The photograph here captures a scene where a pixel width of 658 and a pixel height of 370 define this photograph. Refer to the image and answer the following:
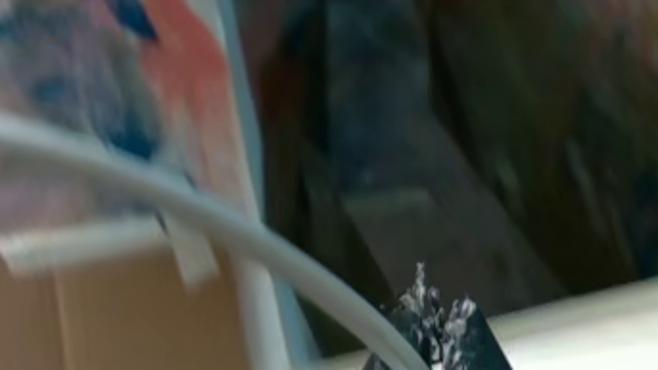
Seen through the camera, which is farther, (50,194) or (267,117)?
(267,117)

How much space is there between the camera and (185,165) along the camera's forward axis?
36.94 inches

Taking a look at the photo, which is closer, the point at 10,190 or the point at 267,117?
the point at 10,190

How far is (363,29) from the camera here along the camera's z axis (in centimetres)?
118.1

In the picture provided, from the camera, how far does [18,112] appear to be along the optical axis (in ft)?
2.816

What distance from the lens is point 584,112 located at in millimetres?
1335

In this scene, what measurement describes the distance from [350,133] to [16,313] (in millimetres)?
536

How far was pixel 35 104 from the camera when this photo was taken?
871 millimetres

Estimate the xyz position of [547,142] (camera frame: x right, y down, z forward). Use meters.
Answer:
(0.475, -0.090, 1.296)

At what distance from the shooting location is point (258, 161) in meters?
0.985

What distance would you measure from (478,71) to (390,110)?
10.82 inches

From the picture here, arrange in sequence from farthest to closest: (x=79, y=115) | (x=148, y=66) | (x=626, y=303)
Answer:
(x=148, y=66) → (x=79, y=115) → (x=626, y=303)

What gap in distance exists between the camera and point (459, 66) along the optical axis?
1270 mm

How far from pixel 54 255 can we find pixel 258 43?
0.454 meters

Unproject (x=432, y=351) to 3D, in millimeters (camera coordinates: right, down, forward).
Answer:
(13, 21, 78)

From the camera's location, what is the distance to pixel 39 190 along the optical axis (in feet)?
2.766

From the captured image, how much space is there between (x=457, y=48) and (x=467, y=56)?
27 millimetres

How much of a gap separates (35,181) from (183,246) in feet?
0.653

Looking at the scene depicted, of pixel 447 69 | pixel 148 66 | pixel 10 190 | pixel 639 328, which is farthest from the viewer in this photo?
pixel 447 69

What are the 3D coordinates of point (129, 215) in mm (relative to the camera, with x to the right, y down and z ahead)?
(-260, 39, 882)

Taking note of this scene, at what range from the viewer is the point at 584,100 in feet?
4.390

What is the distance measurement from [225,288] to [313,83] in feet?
1.230

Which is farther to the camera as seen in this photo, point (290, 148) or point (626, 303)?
point (290, 148)
